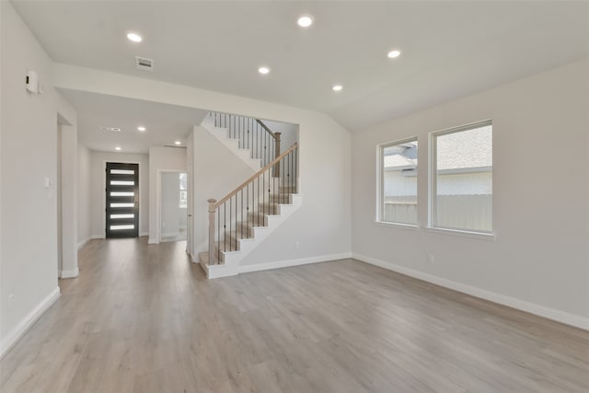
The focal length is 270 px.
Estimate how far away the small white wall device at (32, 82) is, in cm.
255.3
